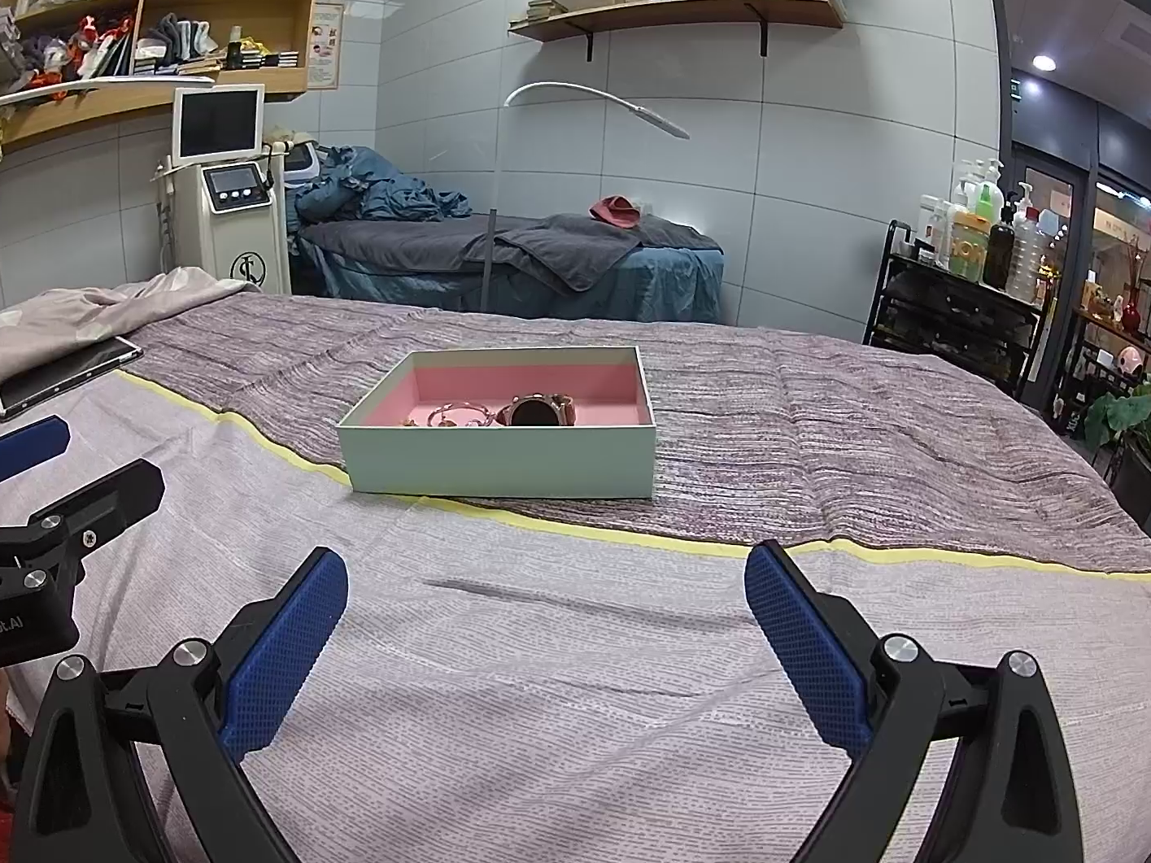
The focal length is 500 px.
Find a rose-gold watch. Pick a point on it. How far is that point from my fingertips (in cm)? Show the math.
Where the fingertips would meet: at (552, 542), depth ≈ 12.9 cm
Rose-gold watch: at (537, 409), depth ≈ 34.9 cm
Forward = object depth - fingertip depth = 34.9 - 12.9 = 22.0 cm
Right of the fingertips ≈ -0.9 cm
Down from the fingertips ≈ -3.3 cm
Straight-line distance = sqrt(forward^2 + right^2 + down^2) = sqrt(22.0^2 + (-0.9)^2 + (-3.3)^2) = 22.3 cm
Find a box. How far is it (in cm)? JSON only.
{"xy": [604, 457], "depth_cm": 28.5}
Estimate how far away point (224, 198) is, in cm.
121.4
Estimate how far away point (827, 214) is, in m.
1.189
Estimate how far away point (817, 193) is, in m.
1.187
